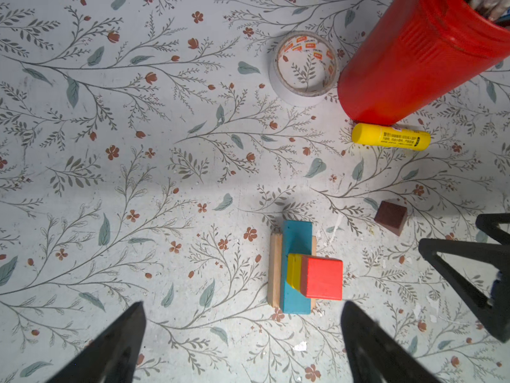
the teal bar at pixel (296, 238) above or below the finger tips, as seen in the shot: above
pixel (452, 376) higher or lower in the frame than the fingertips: lower
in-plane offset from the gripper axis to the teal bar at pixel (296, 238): right 6.1 centimetres, then down 5.9 centimetres
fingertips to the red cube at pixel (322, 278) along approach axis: 6.6 centimetres
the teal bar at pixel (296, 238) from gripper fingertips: 15.1 centimetres
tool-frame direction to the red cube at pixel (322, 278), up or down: down
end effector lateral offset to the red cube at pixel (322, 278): right 6.7 centimetres
